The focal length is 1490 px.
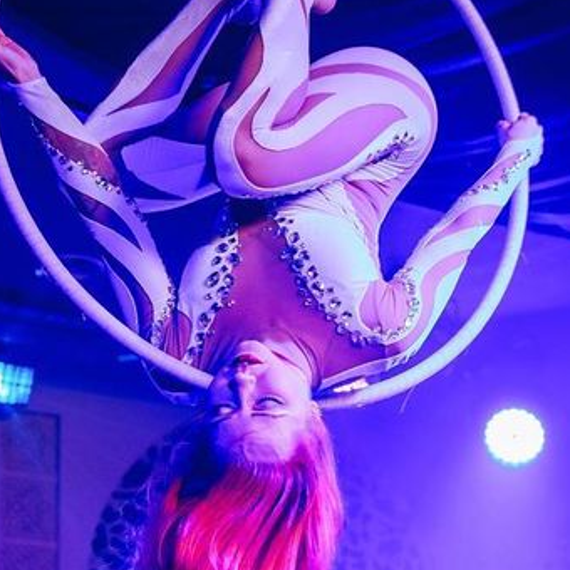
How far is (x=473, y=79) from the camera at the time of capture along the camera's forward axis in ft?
9.97

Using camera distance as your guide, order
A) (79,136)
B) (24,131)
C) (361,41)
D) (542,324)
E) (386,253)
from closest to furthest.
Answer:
(79,136) → (361,41) → (24,131) → (386,253) → (542,324)

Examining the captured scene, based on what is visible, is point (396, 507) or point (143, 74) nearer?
point (143, 74)

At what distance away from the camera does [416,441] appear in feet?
22.5

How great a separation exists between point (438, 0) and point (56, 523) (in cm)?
346

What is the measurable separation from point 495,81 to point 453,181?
0.89 meters

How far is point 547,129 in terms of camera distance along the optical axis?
3247mm

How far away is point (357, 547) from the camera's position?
6479 millimetres

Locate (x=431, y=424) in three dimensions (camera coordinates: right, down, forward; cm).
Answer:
(68, 65, 690)

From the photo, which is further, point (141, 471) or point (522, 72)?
point (141, 471)

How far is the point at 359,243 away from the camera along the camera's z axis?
2.29m

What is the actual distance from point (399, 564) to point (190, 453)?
15.1 feet

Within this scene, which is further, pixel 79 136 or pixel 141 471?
pixel 141 471

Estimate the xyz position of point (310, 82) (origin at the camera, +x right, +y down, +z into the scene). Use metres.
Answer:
(0.04, -0.31, 2.31)

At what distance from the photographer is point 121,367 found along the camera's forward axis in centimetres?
592

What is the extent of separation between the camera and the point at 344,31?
9.59ft

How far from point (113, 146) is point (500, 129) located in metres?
0.63

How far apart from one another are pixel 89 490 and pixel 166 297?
381 cm

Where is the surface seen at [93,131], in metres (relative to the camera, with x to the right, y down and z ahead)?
(-0.28, -0.22, 2.19)

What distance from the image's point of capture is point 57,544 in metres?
5.72

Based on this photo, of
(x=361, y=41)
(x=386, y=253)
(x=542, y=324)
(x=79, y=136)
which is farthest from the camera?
(x=542, y=324)

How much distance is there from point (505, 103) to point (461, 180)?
892mm

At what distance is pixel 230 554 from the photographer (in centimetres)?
206
